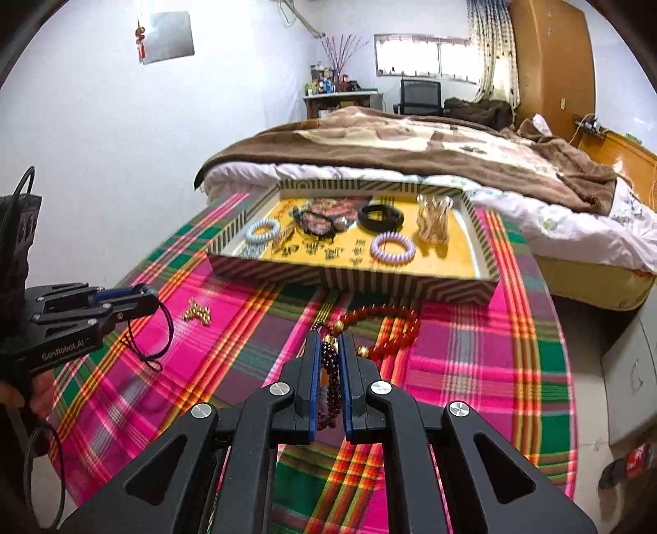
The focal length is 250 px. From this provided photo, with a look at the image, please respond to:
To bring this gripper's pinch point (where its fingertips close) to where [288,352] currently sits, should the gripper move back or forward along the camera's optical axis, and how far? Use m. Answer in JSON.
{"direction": "forward", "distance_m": 0.080}

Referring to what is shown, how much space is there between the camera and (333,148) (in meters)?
0.85

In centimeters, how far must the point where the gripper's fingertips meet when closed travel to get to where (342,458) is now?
8.7

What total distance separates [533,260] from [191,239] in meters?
0.53

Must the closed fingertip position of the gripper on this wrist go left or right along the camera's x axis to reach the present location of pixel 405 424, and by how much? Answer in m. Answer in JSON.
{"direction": "right", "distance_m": 0.020}

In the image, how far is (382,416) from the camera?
6.7 centimetres

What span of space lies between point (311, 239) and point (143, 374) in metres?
0.26

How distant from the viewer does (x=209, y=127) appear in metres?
1.35

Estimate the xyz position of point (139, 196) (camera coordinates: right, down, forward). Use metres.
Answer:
(-1.036, -0.439, 1.068)

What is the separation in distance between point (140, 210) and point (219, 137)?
0.77 metres

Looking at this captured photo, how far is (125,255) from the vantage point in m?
1.07

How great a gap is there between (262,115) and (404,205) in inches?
76.86

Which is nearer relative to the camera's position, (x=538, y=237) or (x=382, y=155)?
(x=538, y=237)

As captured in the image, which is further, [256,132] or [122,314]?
[256,132]

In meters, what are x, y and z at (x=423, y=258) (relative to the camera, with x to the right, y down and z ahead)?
(0.112, -0.020, 0.280)

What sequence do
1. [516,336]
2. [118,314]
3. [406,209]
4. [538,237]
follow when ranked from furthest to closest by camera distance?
[538,237] > [406,209] > [516,336] > [118,314]

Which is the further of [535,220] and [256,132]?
[256,132]

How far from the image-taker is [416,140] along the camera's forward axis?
93.3cm

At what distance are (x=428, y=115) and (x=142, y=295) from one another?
9.143 feet

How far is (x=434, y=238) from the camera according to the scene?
291mm

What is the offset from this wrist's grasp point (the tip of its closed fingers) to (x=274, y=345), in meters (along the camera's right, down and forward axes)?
(-0.048, 0.026, 0.087)

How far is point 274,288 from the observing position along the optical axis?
0.898 feet

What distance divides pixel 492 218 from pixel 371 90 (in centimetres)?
265.9

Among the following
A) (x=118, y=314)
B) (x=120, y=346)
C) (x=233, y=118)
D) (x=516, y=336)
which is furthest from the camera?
(x=233, y=118)

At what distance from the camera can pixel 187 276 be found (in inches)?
12.10

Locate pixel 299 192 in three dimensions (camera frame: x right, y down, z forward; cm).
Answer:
(-5.0, -15.2, 44.2)

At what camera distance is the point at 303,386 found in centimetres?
7.7
